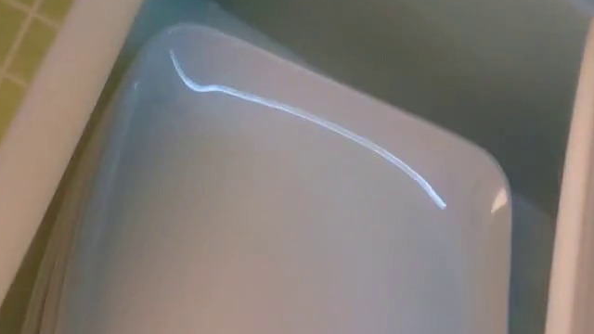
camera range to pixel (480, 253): 43.9cm.
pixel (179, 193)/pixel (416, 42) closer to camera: Pixel (179, 193).
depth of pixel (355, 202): 41.4cm.
